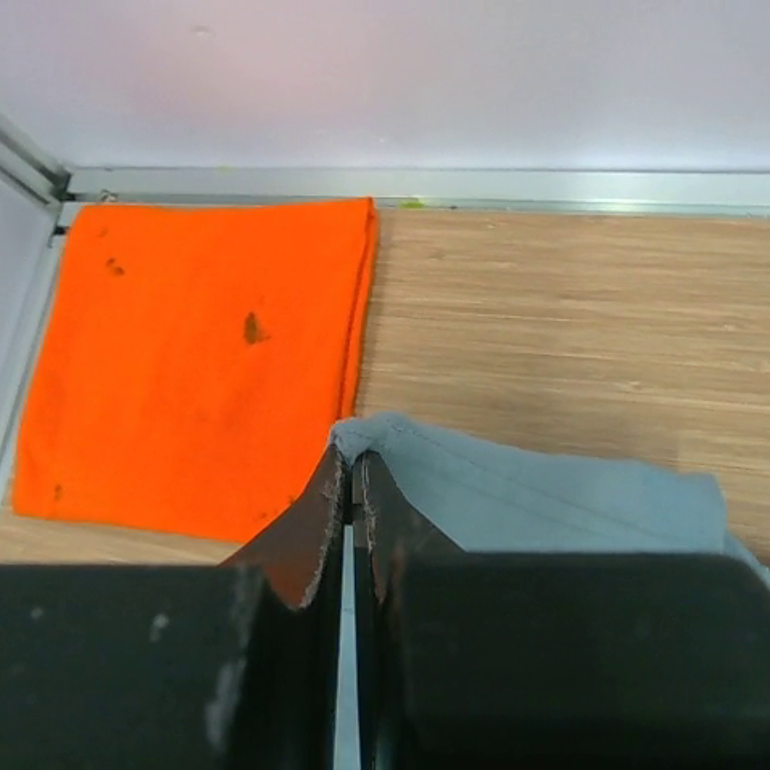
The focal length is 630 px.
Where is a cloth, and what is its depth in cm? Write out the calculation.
Position in the image: (198, 369)
Edges: (173, 532), (213, 208)
Size in pixels = sqrt((213 - 173)^2 + (532 - 208)^2) = 326 px
True size ≈ 20.7 cm
Distance from the camera = focal length * true size / size in pixels = 630 * 20.7 / 326 = 40.0 cm
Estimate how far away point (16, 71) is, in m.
0.40
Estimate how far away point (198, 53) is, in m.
0.35
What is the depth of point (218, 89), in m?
0.38
